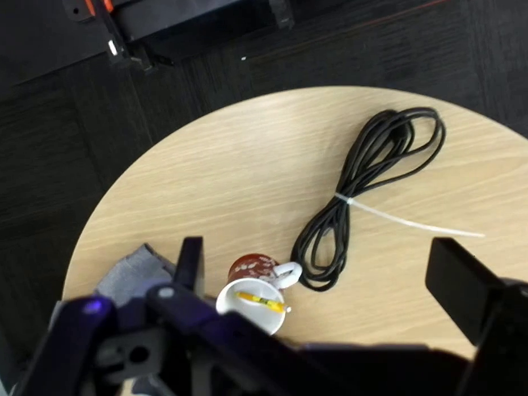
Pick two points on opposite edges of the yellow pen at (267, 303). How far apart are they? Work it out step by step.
True span ~ 7.8 cm
Edges: (236, 294), (290, 310)
Span in the image = sqrt((290 - 236)**2 + (310 - 294)**2) = 56 px
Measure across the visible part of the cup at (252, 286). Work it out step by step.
True span ~ 8.3 cm
Edges: (228, 278), (284, 298)
Span in the image = sqrt((284 - 228)**2 + (298 - 278)**2) = 59 px
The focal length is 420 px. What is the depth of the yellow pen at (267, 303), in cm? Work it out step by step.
Depth = focal length * true span / span in the image = 420 * 7.8 / 56 = 58.5 cm
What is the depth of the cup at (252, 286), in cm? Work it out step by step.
Depth = focal length * true span / span in the image = 420 * 8.3 / 59 = 59.1 cm
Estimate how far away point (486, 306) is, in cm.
12.3
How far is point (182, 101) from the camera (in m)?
1.58
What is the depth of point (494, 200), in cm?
58.2
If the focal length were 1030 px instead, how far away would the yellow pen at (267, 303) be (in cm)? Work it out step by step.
Depth = focal length * true span / span in the image = 1030 * 7.8 / 56 = 143.5 cm
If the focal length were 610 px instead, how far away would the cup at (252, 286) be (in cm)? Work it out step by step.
Depth = focal length * true span / span in the image = 610 * 8.3 / 59 = 85.8 cm
